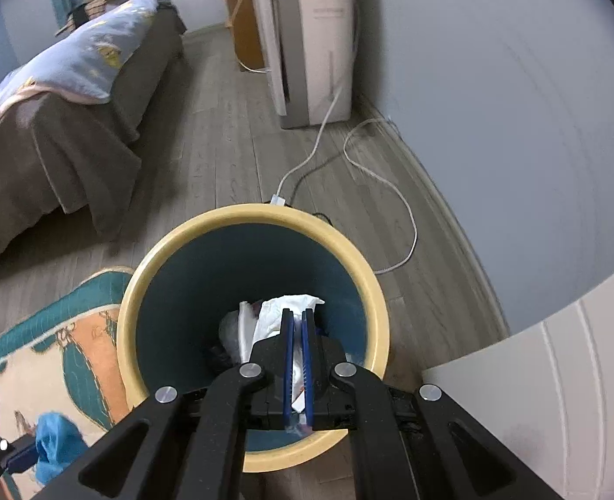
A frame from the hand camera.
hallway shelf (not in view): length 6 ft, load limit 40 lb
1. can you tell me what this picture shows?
a black gripper is reaching over a round bin with a yellowish rim and some crumpled white stuff inside, in a room with a grey wood-look floor, a bed and a white cable.
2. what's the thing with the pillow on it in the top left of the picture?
a bed with a grey cover
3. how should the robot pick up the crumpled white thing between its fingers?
close the fingers gently and lift straight up
4. In three-dimensional space, how far apart are the spot at pixel x=101, y=378 and the spot at pixel x=488, y=402?
About 43.9 cm apart.
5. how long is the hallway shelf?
6 ft
